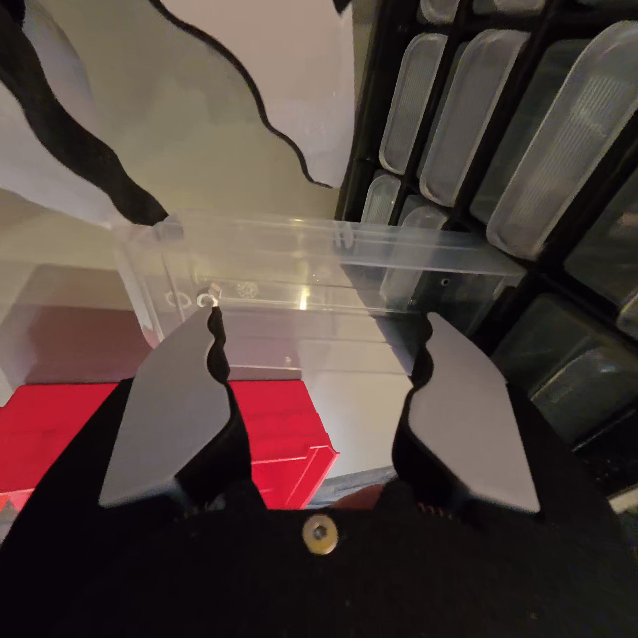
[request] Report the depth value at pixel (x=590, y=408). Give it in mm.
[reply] 75 mm
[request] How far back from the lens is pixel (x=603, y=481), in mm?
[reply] 70 mm
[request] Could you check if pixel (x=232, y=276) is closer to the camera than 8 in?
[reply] yes
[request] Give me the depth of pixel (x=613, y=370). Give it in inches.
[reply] 2.9 in
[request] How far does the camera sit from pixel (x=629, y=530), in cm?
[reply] 185.9 cm
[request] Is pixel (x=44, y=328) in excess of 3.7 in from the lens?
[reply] yes
